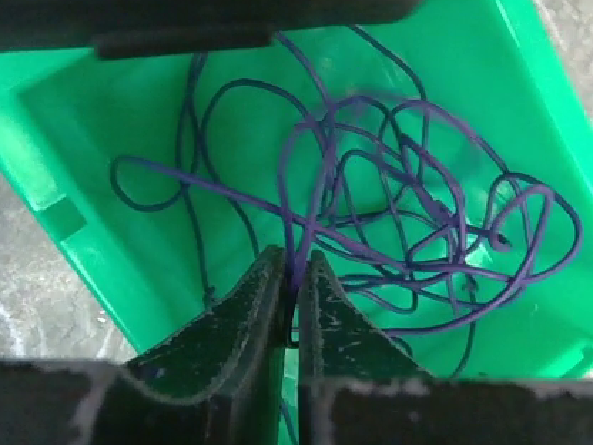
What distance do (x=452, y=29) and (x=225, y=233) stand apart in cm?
9.7

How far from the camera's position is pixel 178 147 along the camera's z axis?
200mm

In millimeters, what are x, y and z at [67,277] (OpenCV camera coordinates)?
(-73, 17, 202)

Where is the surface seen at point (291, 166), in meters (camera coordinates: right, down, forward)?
(-0.001, -0.019, 0.209)

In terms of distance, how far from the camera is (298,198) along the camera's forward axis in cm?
21.2

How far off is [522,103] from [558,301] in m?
0.080

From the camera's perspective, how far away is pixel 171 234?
0.200 metres

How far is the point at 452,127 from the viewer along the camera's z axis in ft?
0.643

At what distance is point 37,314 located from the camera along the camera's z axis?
0.659 ft

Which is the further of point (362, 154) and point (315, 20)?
point (362, 154)

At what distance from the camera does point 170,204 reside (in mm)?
197

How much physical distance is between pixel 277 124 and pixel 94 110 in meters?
0.058

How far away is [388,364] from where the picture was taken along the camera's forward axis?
0.267 feet

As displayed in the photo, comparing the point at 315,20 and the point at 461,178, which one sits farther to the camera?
the point at 461,178

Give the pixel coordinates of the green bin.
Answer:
(74, 127)

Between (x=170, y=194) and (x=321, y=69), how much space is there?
0.215ft

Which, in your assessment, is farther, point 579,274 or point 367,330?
point 579,274

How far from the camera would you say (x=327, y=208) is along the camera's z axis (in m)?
0.210
